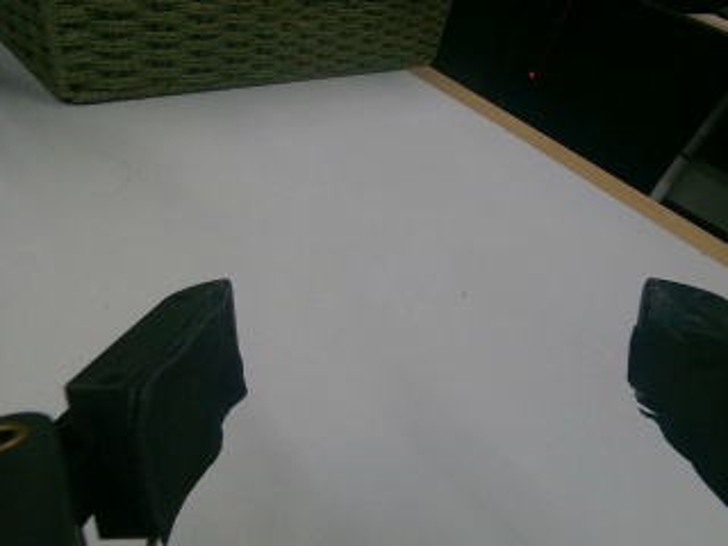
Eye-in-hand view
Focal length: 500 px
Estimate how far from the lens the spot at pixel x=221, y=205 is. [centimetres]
27.8 cm, roughly.
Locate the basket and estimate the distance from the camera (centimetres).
x=205, y=44, 35.1 cm
